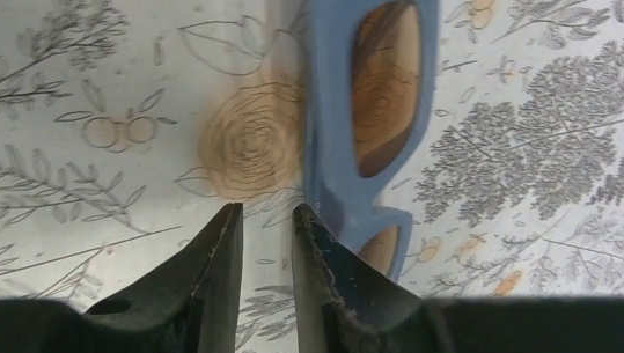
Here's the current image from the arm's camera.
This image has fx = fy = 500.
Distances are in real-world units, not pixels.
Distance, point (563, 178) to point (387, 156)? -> Approximately 0.156m
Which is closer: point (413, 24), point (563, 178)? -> Point (413, 24)
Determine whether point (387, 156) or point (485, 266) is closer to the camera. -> Point (387, 156)
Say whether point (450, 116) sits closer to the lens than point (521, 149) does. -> Yes
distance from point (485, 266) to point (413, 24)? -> Approximately 0.178m
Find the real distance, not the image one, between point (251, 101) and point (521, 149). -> Approximately 0.143m
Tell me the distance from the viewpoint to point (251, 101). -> Approximately 0.145m
